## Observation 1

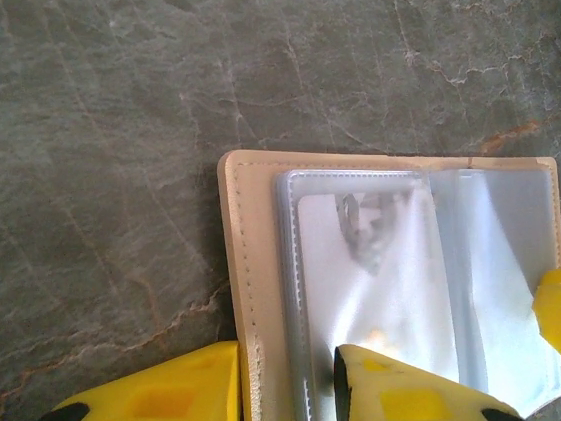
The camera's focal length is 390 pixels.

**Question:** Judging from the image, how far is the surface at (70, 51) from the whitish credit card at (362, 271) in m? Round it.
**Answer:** 0.08

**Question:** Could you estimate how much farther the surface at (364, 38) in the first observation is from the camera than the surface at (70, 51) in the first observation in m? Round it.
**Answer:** 0.04

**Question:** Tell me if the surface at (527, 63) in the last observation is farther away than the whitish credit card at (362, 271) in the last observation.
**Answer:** Yep.

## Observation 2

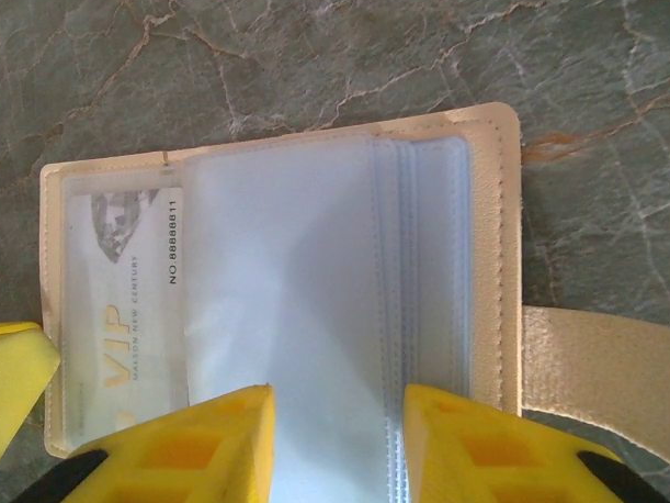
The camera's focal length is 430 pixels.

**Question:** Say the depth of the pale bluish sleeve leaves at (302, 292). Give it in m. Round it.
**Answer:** 0.10

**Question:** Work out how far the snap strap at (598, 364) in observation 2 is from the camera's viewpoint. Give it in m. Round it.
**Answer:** 0.08

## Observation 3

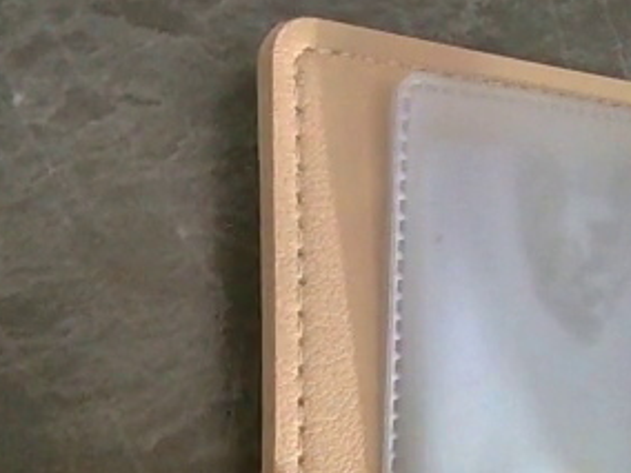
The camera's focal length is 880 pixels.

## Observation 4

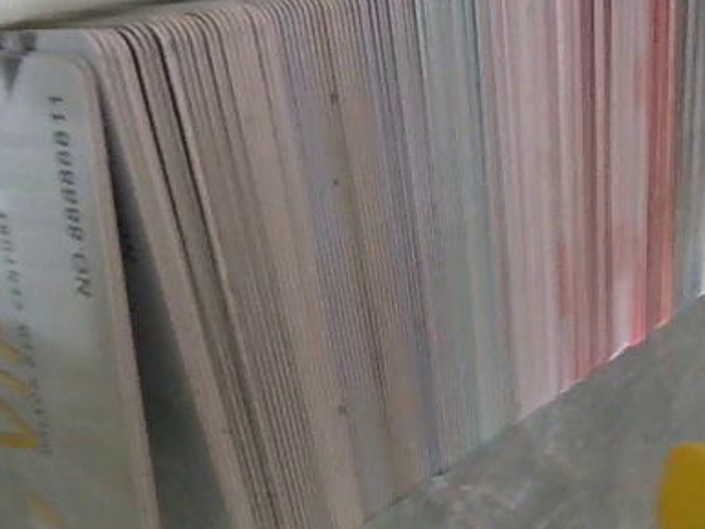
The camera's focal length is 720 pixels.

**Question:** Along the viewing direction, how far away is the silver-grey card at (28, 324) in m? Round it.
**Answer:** 0.09

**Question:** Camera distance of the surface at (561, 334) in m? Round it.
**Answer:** 0.14

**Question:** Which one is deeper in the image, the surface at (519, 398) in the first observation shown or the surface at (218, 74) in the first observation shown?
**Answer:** surface at (519, 398) in the first observation shown

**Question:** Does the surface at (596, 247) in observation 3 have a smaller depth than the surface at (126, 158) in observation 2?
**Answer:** Yep.

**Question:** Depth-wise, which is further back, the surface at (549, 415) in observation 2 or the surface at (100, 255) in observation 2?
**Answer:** surface at (100, 255) in observation 2

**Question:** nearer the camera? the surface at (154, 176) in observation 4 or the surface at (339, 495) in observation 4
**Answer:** surface at (154, 176) in observation 4

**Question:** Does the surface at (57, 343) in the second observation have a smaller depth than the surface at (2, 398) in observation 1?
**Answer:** Nope.

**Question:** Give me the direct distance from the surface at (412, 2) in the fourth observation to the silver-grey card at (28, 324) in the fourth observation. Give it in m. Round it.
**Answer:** 0.07

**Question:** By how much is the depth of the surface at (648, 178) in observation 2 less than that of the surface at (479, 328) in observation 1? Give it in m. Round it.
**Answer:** 0.05

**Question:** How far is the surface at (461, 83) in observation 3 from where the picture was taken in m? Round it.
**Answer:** 0.10

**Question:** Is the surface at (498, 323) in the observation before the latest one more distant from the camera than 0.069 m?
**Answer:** Yep.

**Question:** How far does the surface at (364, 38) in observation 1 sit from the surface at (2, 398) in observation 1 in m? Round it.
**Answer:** 0.13

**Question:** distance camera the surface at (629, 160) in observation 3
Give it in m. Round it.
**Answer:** 0.11

